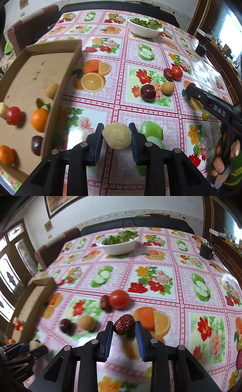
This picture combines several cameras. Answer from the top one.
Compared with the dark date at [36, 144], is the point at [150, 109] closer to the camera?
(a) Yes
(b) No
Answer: b
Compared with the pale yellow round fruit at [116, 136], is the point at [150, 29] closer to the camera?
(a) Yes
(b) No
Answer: b
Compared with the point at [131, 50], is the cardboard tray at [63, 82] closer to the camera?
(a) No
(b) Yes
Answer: b
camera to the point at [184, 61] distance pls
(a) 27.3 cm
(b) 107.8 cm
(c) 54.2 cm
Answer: a
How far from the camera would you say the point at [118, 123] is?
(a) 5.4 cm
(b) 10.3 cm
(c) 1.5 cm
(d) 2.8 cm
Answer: b
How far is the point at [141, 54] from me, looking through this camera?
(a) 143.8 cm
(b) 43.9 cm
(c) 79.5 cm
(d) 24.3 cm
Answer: d
